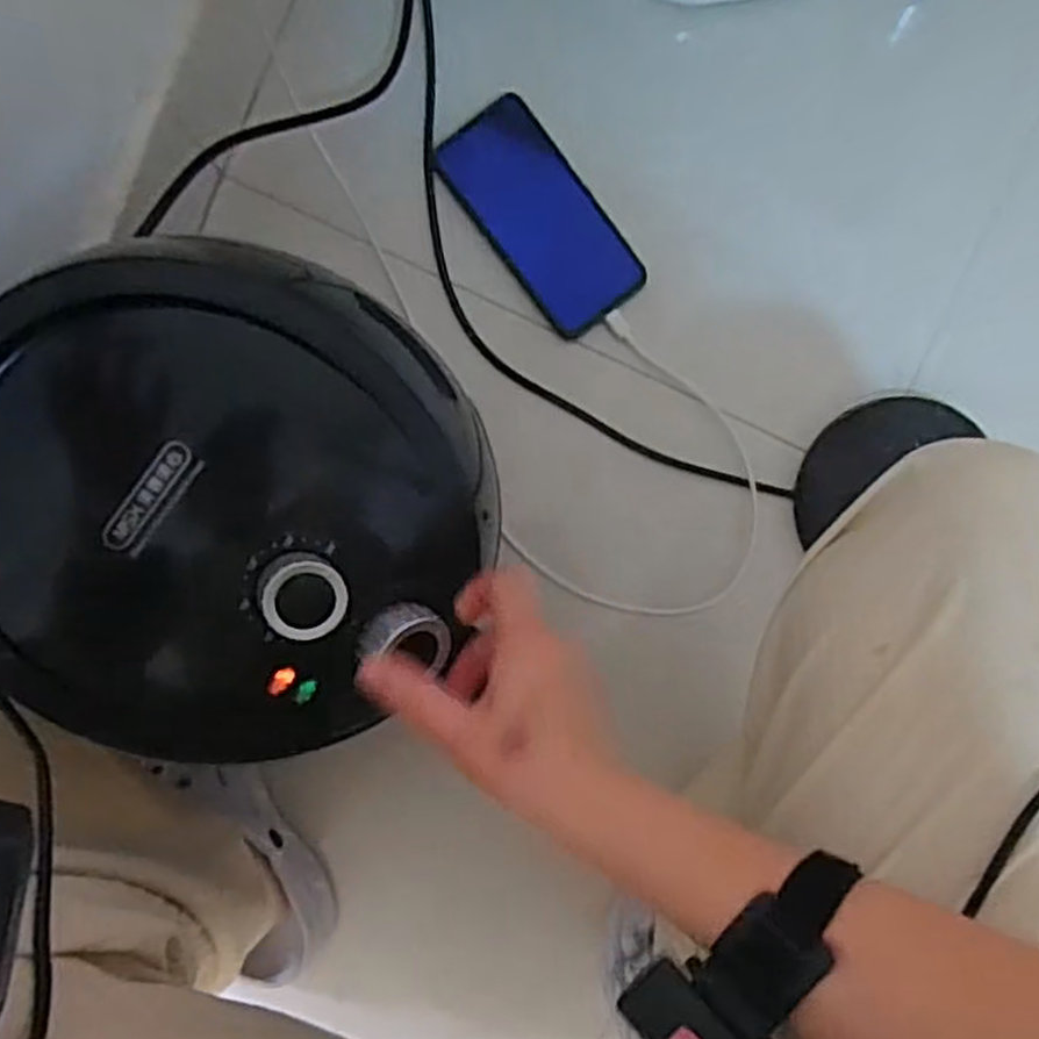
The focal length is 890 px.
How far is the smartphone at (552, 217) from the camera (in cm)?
64.3
